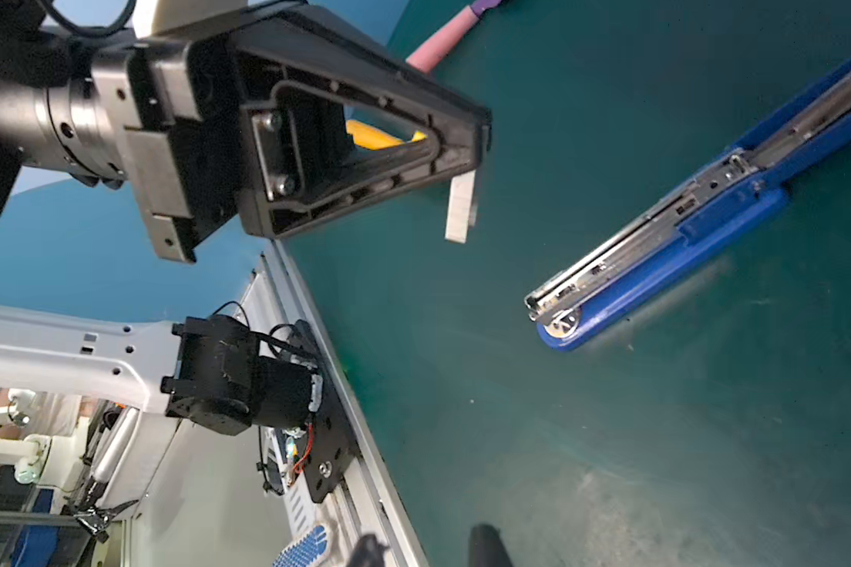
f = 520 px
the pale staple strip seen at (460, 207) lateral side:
right
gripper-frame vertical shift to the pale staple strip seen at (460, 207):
0.9 inches up
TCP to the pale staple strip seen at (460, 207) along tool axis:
4.0 inches
